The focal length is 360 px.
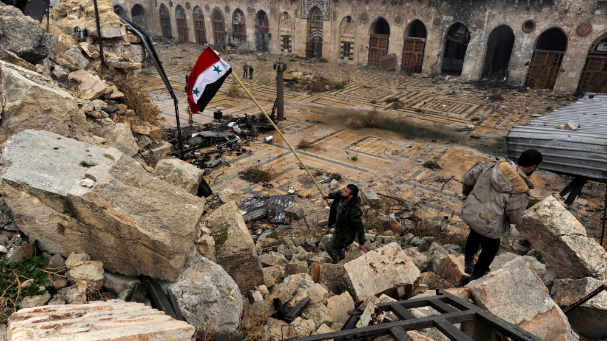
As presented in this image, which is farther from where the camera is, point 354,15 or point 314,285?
point 354,15

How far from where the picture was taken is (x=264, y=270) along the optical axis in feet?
14.4

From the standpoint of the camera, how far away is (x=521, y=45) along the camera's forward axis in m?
18.3

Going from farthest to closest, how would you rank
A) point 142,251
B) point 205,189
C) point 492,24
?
point 492,24 > point 205,189 > point 142,251

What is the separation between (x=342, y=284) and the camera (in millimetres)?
4156

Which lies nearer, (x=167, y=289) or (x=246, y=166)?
(x=167, y=289)

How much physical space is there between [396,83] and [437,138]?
852cm

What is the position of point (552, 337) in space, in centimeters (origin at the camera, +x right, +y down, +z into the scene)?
(202, 135, 297)

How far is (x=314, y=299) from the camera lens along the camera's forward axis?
363 centimetres

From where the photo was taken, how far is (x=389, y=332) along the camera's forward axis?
239 centimetres

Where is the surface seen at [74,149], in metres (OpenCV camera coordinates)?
(-2.03, -0.18, 3.25)

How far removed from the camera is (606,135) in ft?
22.1

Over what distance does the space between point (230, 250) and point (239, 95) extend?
13455 millimetres

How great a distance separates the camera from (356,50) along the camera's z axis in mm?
23844

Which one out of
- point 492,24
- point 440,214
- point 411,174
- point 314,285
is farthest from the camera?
point 492,24

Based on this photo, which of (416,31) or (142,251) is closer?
(142,251)

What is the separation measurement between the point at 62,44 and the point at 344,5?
19170mm

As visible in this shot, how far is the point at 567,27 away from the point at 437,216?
1523 centimetres

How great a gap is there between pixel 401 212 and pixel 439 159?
356 centimetres

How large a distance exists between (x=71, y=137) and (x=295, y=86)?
15.4 meters

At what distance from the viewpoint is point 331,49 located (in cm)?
2466

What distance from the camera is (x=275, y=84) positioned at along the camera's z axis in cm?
1942

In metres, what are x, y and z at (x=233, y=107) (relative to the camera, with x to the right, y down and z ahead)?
(-2.85, -2.59, 14.95)
